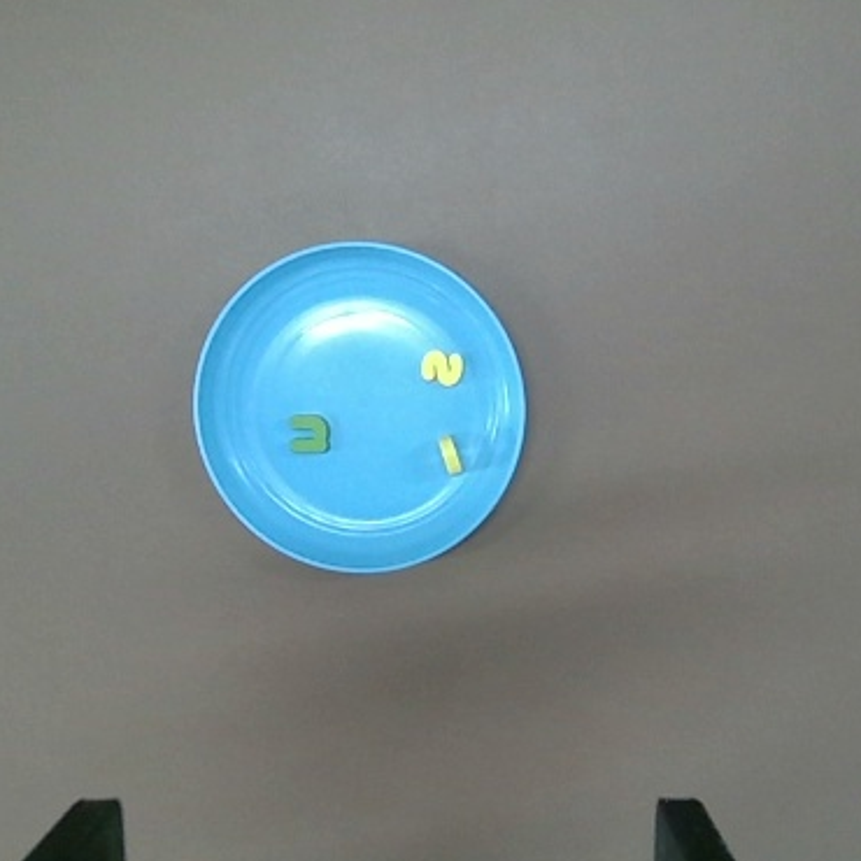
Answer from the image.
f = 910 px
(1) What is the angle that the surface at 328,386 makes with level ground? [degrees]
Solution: 1 deg
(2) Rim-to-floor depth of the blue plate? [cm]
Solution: 2.0 cm
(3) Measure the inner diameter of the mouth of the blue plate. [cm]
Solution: 18.5 cm
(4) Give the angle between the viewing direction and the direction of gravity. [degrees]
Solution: 7 deg
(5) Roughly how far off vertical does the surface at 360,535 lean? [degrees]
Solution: 58 deg
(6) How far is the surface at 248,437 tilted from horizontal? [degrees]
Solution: 23 deg
